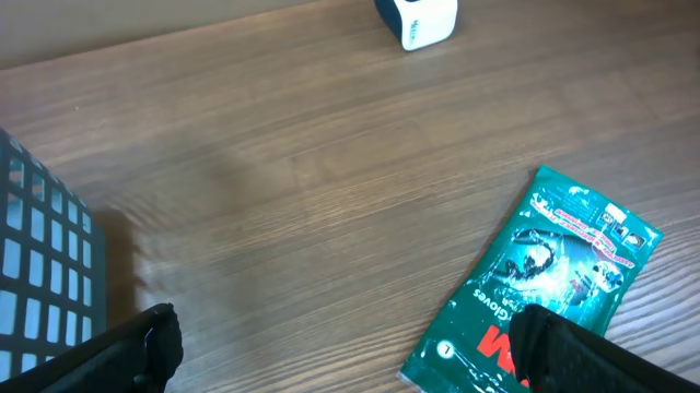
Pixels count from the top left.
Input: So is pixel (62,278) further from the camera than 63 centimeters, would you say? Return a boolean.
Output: false
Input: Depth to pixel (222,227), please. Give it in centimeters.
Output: 39.5 centimeters
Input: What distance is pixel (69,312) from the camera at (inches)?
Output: 11.0 inches
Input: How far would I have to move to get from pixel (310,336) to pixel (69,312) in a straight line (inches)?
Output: 7.9 inches
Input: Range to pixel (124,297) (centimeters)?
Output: 36.1 centimeters
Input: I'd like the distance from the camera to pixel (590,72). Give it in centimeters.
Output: 50.0 centimeters
